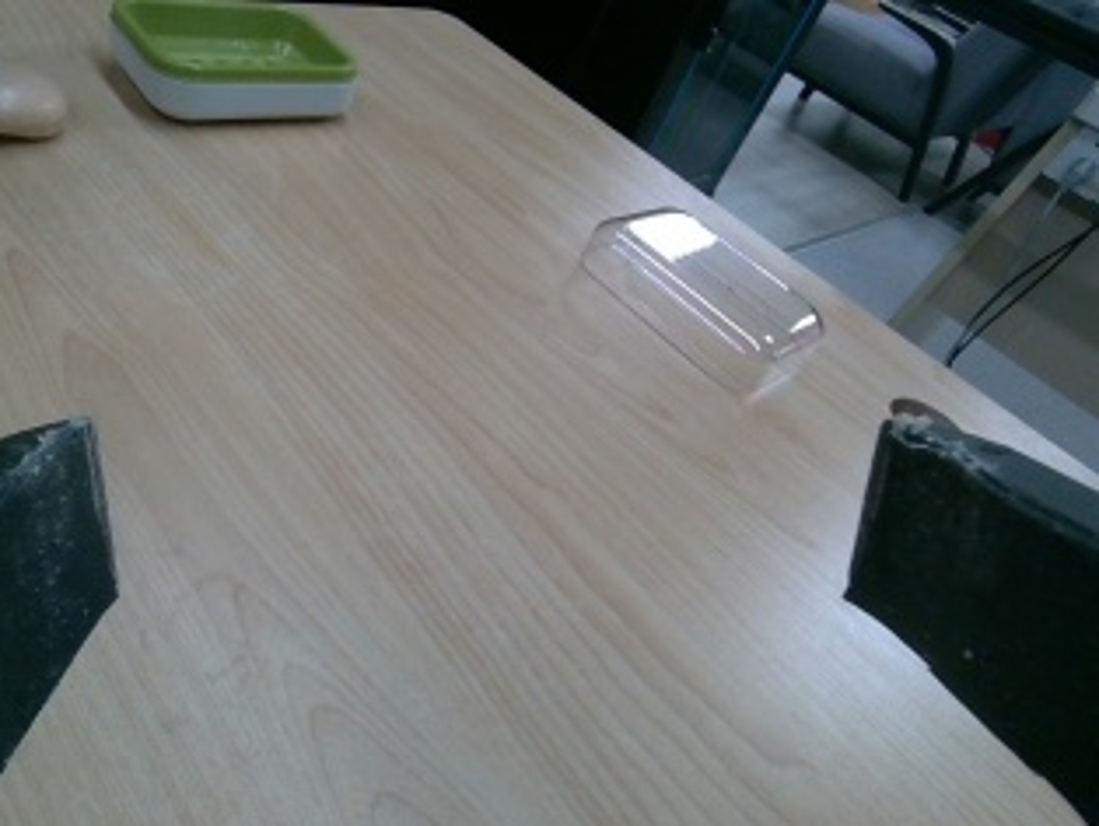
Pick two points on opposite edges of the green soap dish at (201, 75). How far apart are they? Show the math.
Physical span ≈ 13.7 cm
Opposite edges: (117, 59), (348, 59)
Apparent span = 348 − 117 = 231 px
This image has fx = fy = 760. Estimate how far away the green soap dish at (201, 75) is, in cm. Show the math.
Distance from the camera = focal length × physical span / apparent span = 760 × 13.7 / 231 = 45.1 cm
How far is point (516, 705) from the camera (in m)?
0.237
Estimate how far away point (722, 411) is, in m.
0.383
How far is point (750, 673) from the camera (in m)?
0.273
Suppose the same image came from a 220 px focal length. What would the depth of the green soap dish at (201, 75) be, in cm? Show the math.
Distance from the camera = focal length × physical span / apparent span = 220 × 13.7 / 231 = 13.0 cm
